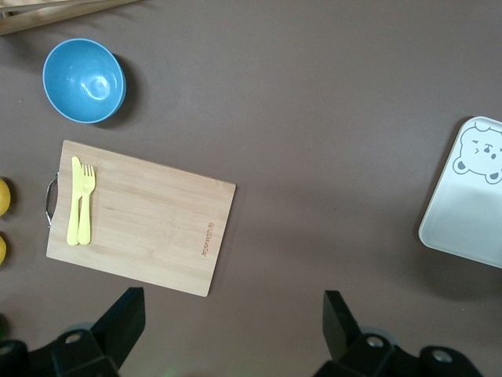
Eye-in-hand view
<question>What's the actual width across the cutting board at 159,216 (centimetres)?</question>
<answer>32.4</answer>
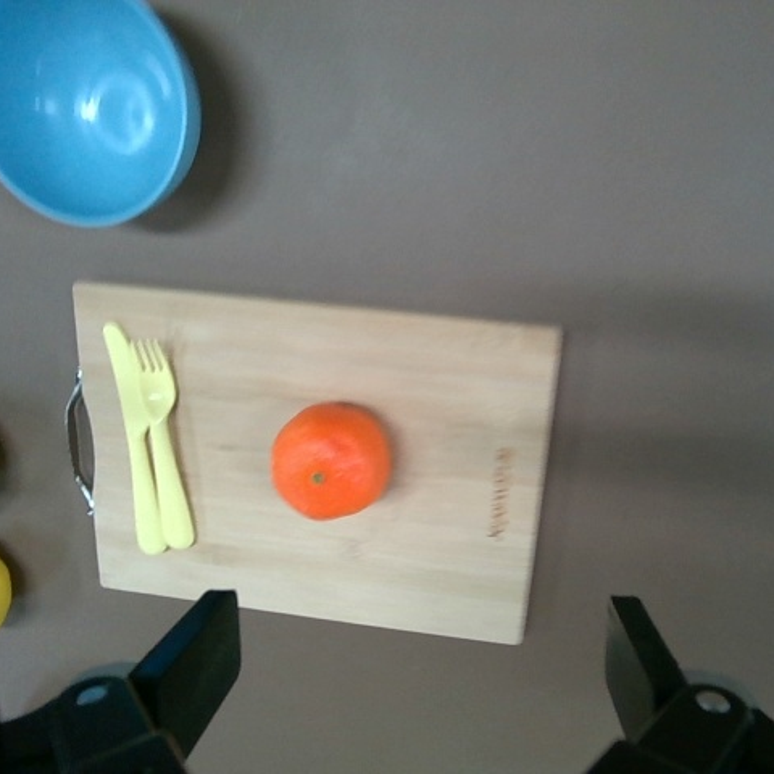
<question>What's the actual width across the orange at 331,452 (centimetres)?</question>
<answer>7.4</answer>
